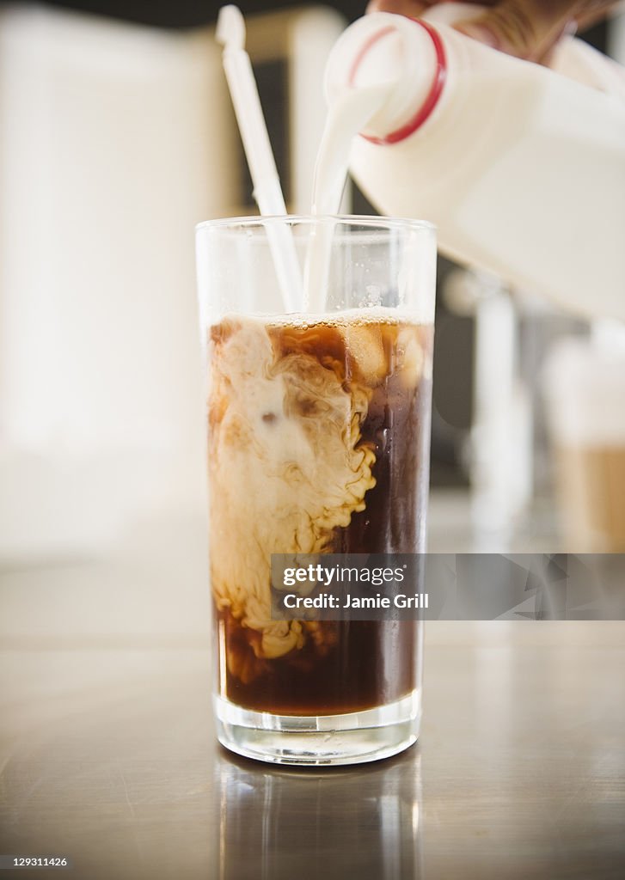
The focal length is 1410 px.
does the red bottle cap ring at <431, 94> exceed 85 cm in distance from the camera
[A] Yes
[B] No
[B] No
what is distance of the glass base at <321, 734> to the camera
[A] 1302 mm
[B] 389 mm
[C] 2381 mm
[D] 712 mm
[B] 389 mm
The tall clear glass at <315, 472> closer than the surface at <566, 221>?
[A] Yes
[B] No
[A] Yes
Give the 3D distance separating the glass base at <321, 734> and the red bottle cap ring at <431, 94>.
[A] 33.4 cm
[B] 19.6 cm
[B] 19.6 cm
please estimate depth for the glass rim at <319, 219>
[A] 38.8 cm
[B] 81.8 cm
[A] 38.8 cm
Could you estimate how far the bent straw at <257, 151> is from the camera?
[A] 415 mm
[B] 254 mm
[A] 415 mm
